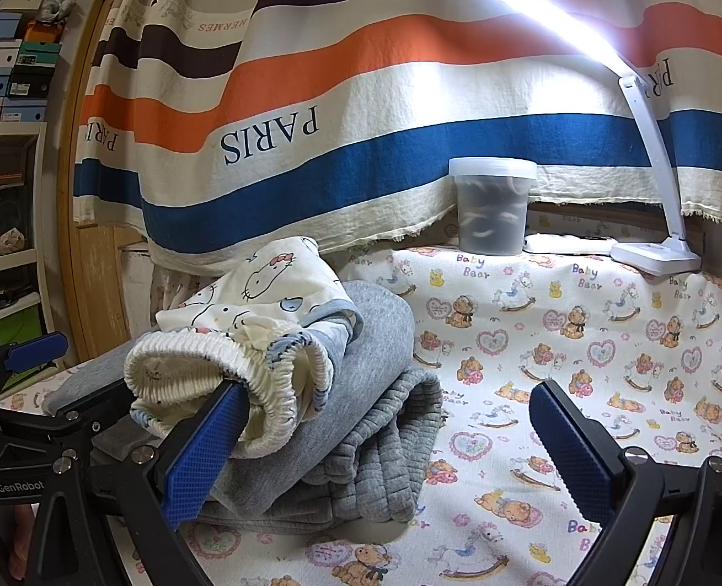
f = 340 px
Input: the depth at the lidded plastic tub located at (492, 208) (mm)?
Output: Around 329 mm.
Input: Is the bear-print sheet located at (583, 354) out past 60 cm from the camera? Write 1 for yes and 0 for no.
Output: 0
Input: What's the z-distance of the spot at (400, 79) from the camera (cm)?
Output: Around 29.0 cm.
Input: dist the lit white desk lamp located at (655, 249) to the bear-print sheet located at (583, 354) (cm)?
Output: Around 16.1 cm.
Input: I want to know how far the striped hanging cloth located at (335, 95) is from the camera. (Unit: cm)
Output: Around 30.2 cm.
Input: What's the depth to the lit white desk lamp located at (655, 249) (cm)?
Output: Around 29.1 cm.
